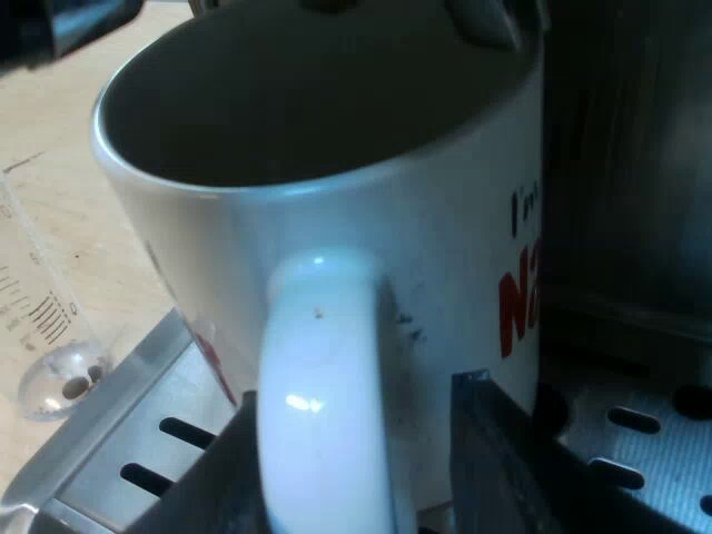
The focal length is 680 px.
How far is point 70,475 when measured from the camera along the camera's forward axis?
0.182 m

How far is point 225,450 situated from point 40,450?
0.450 feet

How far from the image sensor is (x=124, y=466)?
0.180 metres

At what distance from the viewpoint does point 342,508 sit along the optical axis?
7.7 centimetres

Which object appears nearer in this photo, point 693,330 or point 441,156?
point 441,156

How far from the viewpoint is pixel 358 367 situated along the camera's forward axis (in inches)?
3.38

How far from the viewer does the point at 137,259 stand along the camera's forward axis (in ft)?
1.111

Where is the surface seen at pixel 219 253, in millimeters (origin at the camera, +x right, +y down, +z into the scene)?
(-23, -4, 107)

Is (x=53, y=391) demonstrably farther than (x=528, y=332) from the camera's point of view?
Yes

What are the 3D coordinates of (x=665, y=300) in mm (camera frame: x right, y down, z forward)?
(80, 6, 182)

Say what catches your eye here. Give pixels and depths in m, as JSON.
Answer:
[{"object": "mug", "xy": [445, 221], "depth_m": 0.105}]

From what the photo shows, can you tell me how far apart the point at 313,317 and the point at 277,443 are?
0.019 metres

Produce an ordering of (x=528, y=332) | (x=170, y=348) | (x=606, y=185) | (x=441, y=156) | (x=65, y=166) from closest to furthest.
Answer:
(x=441, y=156) < (x=528, y=332) < (x=606, y=185) < (x=170, y=348) < (x=65, y=166)

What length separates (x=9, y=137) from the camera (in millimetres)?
463

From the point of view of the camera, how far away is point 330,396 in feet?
0.271

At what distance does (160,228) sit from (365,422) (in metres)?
0.053

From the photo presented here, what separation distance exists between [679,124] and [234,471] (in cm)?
12.2

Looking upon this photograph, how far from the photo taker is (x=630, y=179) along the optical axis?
162 mm
